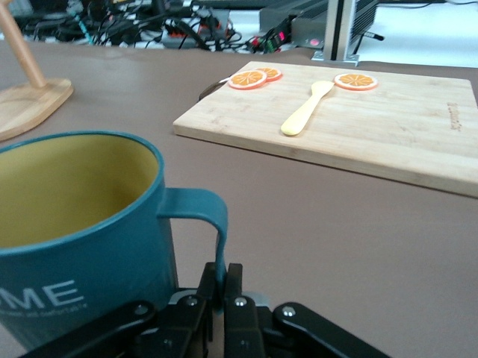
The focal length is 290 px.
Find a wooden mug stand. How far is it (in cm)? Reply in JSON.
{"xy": [27, 104], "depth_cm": 44.8}
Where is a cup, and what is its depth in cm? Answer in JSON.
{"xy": [87, 204], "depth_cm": 14.8}
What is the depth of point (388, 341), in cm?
16.5
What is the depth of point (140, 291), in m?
0.11
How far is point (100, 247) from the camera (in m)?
0.09
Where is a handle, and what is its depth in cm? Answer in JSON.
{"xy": [181, 203], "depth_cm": 11.9}
